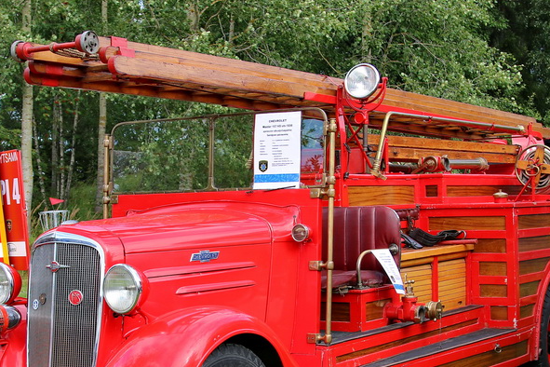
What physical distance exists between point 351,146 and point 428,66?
13451mm

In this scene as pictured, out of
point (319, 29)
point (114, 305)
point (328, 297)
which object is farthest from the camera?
point (319, 29)

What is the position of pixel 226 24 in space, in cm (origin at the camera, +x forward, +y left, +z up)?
(1769, 100, 325)

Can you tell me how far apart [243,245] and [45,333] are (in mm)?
1214

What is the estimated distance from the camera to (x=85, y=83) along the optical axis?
16.8 feet

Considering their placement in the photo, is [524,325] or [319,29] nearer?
[524,325]

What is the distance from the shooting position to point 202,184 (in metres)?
5.78

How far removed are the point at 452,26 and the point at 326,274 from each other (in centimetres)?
1546

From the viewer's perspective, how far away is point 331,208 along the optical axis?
5.02 m

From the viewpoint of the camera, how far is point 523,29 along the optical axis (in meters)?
29.9

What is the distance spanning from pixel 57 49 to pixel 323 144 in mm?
1764

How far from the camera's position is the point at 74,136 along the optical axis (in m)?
22.2

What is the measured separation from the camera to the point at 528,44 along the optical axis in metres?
29.9

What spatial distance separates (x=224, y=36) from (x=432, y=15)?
4.77 meters

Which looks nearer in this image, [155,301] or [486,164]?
[155,301]

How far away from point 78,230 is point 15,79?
17200 mm

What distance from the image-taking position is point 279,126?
5.43 meters

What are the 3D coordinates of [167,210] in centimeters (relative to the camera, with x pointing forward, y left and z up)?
(557, 71, -18)

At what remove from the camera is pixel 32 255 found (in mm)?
4635

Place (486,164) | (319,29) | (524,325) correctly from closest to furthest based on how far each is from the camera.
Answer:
1. (524,325)
2. (486,164)
3. (319,29)

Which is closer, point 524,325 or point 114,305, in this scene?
point 114,305

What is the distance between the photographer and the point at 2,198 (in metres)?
9.30

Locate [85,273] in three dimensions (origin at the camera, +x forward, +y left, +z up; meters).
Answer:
(4.34, 0.98, -0.46)
